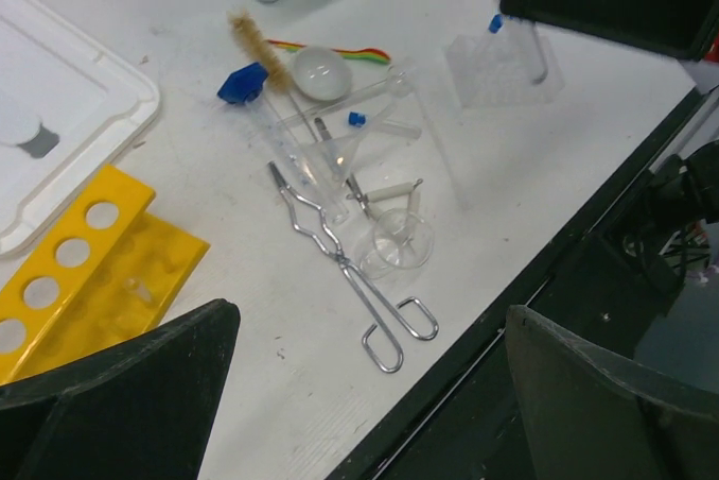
> Give the horizontal offset in the image from the fingertips to the yellow holed rack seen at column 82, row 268. Give it in inches.
Left: 7.9 in
> Estimate how far from the lens the yellow holed rack is. Give it in inches.
~12.1 in
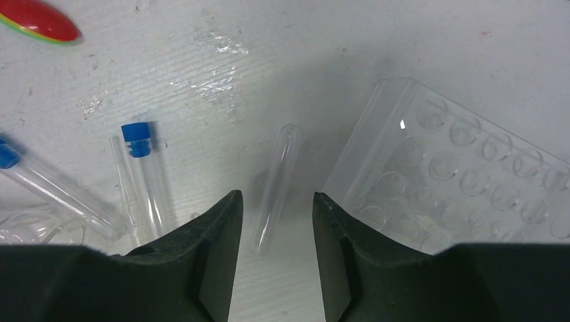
> Give the horizontal offset in the image from the fingertips to the wide tube seen at column 290, row 139. Give it in inches.
Right: 0.3 in
> Estimate how far from the lens the wide tube seen at column 290, row 139 is. Give it in inches.
~6.4 in
